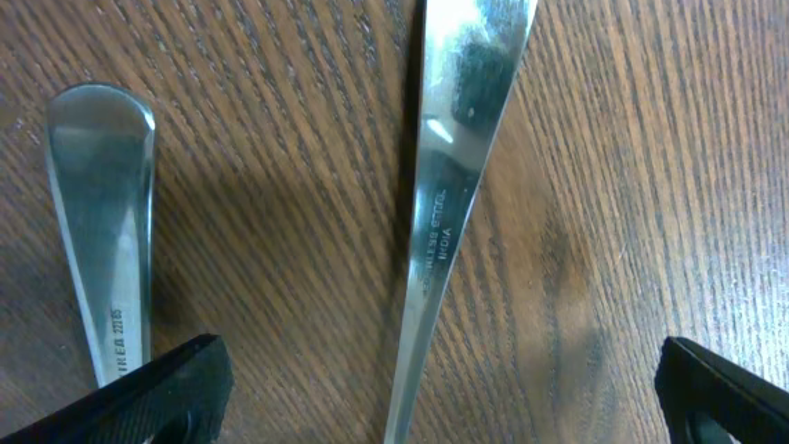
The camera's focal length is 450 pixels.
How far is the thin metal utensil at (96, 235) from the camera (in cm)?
8.6
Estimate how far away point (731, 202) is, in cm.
9.8
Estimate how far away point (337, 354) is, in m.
0.108
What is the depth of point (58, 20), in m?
0.077
